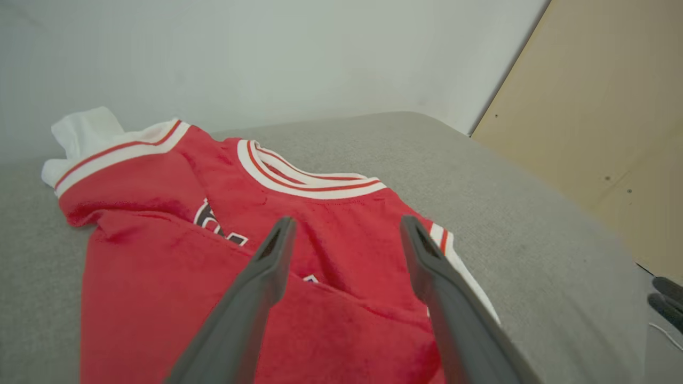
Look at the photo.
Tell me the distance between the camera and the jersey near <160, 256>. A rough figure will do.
6 inches
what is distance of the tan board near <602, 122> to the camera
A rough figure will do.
36 inches
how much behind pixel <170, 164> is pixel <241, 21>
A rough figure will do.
8 inches
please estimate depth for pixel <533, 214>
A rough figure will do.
13 inches
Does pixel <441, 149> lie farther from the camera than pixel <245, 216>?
Yes
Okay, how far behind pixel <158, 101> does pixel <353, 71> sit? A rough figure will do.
8 inches
